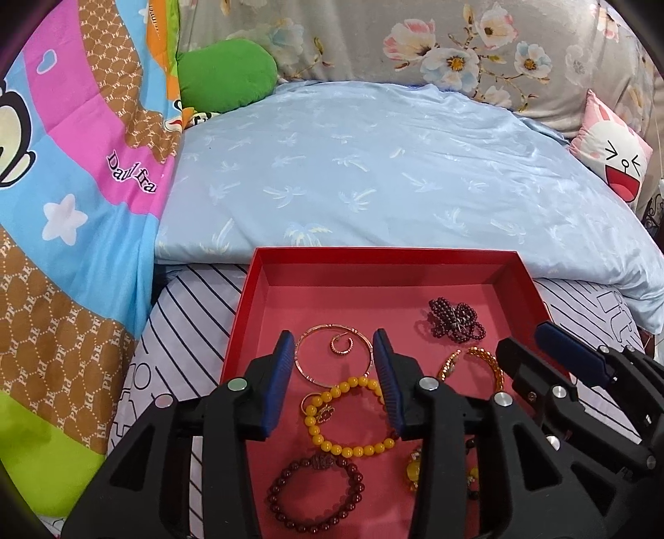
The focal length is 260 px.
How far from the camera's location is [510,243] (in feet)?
0.73

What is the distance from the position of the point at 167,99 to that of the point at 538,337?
2.301 feet

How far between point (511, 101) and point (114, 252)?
3.961 feet

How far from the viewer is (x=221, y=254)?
0.23 metres

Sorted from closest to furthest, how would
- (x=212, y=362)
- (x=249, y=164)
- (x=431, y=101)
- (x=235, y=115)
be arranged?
1. (x=212, y=362)
2. (x=249, y=164)
3. (x=235, y=115)
4. (x=431, y=101)

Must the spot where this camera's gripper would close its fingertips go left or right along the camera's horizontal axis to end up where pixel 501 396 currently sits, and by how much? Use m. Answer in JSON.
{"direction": "right", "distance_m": 0.056}

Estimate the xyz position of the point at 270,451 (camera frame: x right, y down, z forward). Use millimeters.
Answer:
(-42, 125, 140)

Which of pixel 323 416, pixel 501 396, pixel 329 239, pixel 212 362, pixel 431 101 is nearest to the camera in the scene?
pixel 501 396

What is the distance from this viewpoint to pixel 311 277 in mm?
223

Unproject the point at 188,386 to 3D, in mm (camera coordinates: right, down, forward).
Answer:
(-116, 95, 168)

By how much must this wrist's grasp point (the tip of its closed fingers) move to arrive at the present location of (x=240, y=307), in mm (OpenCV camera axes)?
(-62, -9, 32)

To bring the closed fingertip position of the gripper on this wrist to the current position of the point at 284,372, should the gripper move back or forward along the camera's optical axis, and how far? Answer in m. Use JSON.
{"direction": "back", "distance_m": 0.030}

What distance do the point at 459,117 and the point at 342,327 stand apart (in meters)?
0.67

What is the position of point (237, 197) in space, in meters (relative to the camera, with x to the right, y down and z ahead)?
(-0.105, -0.080, 0.264)

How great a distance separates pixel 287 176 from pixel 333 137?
0.15 meters

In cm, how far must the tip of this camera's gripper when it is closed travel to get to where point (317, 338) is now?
7.3

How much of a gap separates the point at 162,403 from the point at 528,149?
0.77m

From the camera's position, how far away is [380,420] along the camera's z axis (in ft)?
0.51

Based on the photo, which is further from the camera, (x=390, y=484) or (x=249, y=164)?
(x=249, y=164)

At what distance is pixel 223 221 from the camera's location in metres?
0.24

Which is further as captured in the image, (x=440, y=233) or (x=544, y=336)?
(x=440, y=233)

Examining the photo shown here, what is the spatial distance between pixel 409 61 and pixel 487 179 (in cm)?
65.7

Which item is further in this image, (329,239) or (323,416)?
(329,239)

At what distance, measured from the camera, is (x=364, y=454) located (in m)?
0.14

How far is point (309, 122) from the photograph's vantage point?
445 millimetres

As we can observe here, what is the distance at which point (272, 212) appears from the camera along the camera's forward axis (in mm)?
246

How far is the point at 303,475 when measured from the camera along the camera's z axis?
0.13 meters
